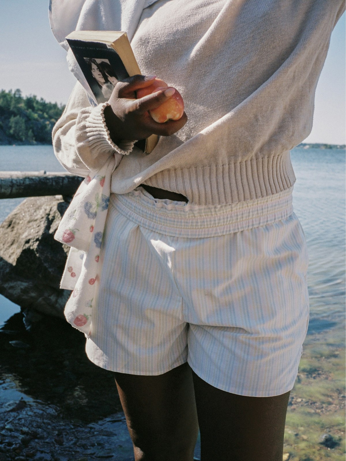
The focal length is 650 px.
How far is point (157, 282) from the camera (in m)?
1.03
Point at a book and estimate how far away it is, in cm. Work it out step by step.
Position in the image: (106, 65)
Endpoints: (87, 30), (152, 149)
Size in pixels = sqrt((152 - 87)**2 + (149 - 30)**2) = 136 px
Real size ~ 20.2 cm
Distance = focal length * real size / size in pixels = 650 * 20.2 / 136 = 96.5 cm
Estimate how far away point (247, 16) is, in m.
0.97
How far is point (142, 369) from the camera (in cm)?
105.7
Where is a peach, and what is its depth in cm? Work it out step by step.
Position in the image: (167, 106)
Endpoints: (148, 86), (179, 118)
Size in pixels = sqrt((179 - 148)**2 + (118 - 86)**2) = 45 px
Real size ~ 6.3 cm
Distance = focal length * real size / size in pixels = 650 * 6.3 / 45 = 91.0 cm
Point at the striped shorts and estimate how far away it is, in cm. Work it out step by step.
Position in the image: (204, 292)
Endpoints: (100, 274), (307, 311)
Size in pixels = sqrt((307 - 100)**2 + (311 - 274)**2) = 210 px
Real size ~ 32.1 cm
Distance = focal length * real size / size in pixels = 650 * 32.1 / 210 = 99.4 cm
